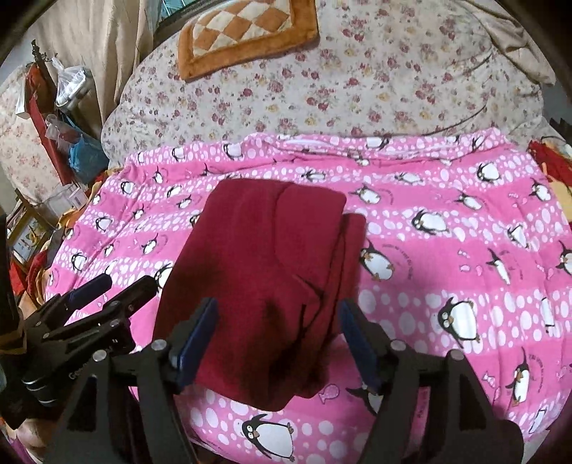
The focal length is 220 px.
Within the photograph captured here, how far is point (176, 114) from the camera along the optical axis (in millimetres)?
547

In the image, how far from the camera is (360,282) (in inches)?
8.63

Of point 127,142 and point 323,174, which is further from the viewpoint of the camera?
point 127,142

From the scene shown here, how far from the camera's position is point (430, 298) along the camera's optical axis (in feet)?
0.584

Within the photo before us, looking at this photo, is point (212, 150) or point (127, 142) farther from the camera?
point (127, 142)

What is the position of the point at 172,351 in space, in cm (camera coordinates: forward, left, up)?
(7.0, 4.0, -4.1)

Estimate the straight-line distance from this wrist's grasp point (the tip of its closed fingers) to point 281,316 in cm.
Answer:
3.5

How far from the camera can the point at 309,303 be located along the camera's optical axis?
0.161 metres

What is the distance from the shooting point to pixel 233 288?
19.3 centimetres

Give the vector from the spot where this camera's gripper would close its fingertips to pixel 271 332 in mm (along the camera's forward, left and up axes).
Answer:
(23, 5, -28)

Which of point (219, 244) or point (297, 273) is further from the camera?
point (219, 244)

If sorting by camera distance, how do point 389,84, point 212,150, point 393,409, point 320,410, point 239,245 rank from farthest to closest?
1. point 212,150
2. point 389,84
3. point 239,245
4. point 320,410
5. point 393,409

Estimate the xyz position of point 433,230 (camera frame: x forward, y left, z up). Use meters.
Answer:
(0.231, -0.202, 0.018)

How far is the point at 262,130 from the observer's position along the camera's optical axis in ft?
1.518

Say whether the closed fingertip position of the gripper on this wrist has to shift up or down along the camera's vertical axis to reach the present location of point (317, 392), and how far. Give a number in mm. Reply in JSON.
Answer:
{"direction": "down", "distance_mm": 88}

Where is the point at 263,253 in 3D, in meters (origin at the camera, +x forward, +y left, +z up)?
(0.212, 0.013, -0.009)

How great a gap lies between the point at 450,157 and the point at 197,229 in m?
0.479

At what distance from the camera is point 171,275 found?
0.233 metres

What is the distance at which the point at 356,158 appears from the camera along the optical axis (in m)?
0.405

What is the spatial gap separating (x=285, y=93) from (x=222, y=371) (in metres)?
0.545

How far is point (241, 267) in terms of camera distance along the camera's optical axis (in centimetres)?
20.9

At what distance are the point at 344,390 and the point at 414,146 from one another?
1.448 feet

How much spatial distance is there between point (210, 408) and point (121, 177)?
0.700 meters

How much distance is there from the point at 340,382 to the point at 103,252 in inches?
23.15

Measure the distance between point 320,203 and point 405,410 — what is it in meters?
0.205

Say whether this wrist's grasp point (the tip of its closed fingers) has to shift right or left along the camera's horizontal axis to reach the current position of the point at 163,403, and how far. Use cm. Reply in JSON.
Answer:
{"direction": "left", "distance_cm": 3.4}

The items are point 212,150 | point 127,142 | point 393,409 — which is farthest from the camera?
point 127,142
